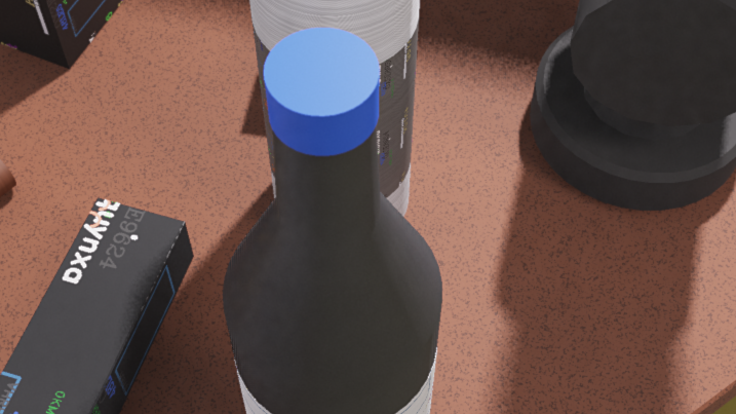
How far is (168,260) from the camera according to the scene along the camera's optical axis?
57.2cm

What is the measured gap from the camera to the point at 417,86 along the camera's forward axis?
2.221ft

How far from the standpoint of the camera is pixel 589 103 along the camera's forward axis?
624mm

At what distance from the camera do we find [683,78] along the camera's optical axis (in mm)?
543

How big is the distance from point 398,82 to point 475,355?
0.507 ft

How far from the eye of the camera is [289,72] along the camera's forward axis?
0.29 m

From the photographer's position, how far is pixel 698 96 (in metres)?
0.55

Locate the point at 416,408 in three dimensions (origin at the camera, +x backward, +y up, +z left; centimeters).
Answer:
(-41.4, -7.5, -1.8)

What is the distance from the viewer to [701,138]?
0.61m

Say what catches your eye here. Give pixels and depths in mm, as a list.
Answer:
- bottle (332,276): 340 mm

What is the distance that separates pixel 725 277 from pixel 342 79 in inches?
14.94

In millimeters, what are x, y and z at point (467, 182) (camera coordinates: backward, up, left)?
(-638, 14, -57)

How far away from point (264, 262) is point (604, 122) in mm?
319

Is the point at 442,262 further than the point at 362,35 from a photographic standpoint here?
Yes

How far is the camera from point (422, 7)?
0.71 meters

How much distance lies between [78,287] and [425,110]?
0.755 feet
